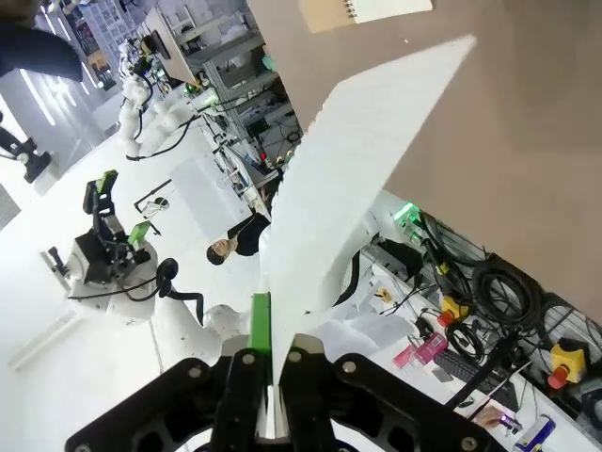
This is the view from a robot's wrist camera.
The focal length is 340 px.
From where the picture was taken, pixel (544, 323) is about fifty-nine centimetres away.
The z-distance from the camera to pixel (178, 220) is two hundred eighty centimetres.
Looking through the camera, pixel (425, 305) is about one hundred two centimetres away.
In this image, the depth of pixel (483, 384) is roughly eighty-seven centimetres.
